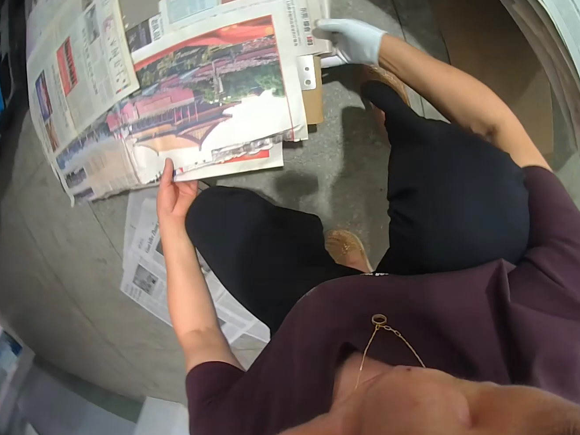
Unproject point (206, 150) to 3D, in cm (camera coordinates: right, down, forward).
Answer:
(-15.4, -12.2, 46.9)

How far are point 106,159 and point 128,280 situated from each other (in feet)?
2.121

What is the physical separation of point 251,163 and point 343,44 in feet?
0.895

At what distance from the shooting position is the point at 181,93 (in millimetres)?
449

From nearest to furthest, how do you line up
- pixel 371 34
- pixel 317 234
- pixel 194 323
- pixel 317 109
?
pixel 371 34, pixel 194 323, pixel 317 109, pixel 317 234

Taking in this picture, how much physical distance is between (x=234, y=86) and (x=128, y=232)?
0.692 metres

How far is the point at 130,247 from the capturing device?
0.887m

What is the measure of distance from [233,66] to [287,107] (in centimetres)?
12.9

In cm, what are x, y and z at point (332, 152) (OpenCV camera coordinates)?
(9.8, -15.2, 62.0)

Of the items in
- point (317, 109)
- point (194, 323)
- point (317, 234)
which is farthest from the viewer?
point (317, 234)

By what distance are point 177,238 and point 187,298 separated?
10.6cm

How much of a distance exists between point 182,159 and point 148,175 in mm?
102

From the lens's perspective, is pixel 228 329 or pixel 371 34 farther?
pixel 228 329

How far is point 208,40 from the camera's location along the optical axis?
39.8 centimetres

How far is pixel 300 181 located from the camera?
2.190 feet

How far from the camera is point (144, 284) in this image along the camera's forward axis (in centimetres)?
97.7

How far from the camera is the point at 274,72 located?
1.419ft

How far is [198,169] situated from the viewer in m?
0.479

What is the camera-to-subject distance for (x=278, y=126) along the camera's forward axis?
46.3 cm

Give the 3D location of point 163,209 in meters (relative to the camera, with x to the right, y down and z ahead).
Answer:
(-0.234, -0.014, 0.463)

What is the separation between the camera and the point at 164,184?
0.464 m

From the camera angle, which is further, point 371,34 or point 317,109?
point 317,109

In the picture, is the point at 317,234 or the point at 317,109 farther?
the point at 317,234
